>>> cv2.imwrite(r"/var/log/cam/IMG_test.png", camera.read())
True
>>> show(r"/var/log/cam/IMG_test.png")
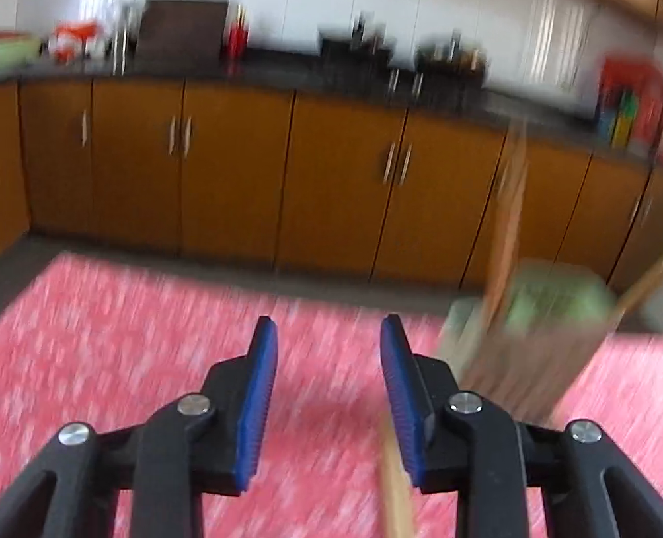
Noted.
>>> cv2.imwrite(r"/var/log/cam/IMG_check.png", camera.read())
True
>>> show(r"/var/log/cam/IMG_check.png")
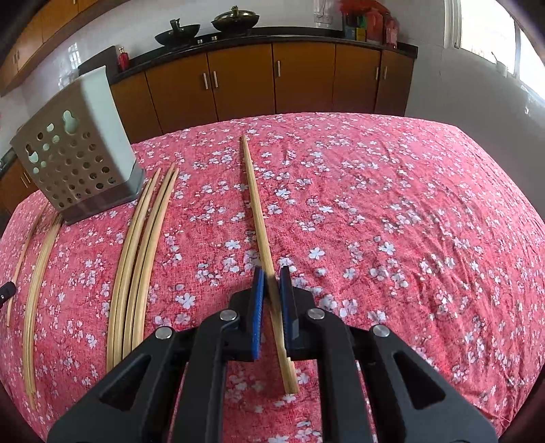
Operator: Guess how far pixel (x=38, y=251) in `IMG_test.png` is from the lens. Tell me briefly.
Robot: 1.42 meters.
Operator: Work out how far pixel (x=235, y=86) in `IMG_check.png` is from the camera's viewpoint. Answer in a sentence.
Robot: Pixel (x=235, y=86) in `IMG_check.png` sits about 1.07 meters away.
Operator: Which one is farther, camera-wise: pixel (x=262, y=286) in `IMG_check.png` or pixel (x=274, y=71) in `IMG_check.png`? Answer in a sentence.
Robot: I'd go with pixel (x=274, y=71) in `IMG_check.png`.
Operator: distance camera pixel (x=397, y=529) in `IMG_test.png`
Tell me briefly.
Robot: About 0.25 meters.
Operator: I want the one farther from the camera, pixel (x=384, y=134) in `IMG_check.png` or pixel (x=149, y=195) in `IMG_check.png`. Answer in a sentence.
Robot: Pixel (x=384, y=134) in `IMG_check.png` is more distant.
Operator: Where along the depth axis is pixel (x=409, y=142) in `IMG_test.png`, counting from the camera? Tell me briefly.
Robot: Somewhere near 1.33 meters.
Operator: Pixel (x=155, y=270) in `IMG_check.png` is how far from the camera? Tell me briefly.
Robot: About 0.14 meters from the camera.
